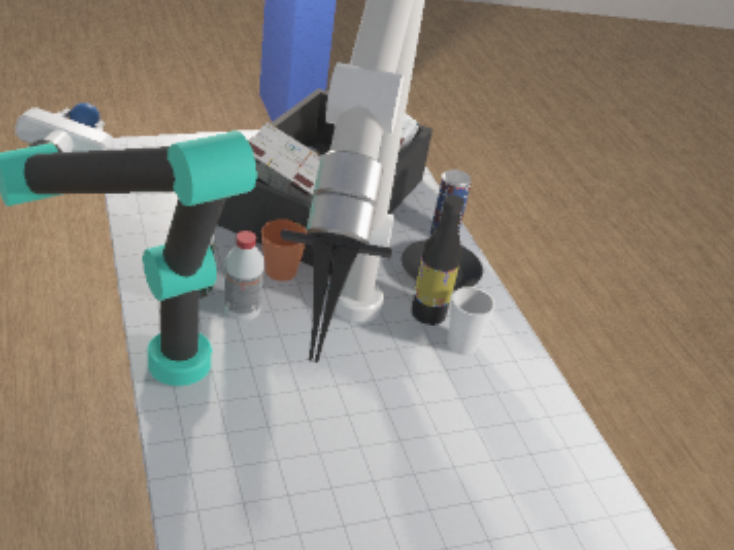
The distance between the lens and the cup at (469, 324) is 1.4 meters.
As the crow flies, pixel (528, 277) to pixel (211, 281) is 1.9 meters.
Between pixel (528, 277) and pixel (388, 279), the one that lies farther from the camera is pixel (528, 277).
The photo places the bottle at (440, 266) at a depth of 1.4 meters.
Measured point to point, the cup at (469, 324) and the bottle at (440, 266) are 0.1 meters apart.
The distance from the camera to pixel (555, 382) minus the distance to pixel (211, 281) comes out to 0.2 meters.
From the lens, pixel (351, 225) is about 0.8 meters away.
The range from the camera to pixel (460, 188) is 1.6 meters.
